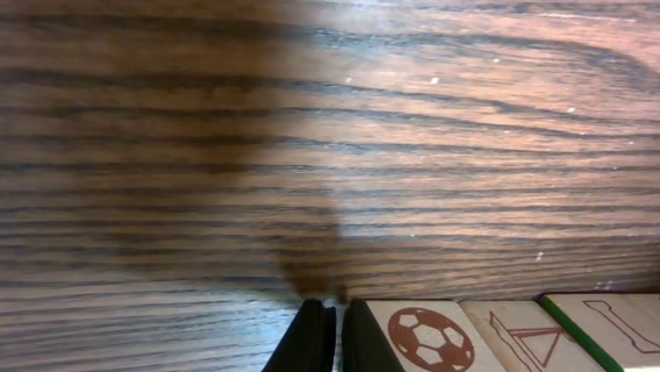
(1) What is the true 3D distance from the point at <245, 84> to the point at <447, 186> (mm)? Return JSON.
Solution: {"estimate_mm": 54}
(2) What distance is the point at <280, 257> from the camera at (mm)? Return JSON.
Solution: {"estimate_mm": 92}
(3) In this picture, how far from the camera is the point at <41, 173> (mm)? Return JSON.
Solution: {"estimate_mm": 73}
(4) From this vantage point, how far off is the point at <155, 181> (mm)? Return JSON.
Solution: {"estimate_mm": 78}
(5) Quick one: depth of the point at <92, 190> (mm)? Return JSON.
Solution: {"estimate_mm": 76}
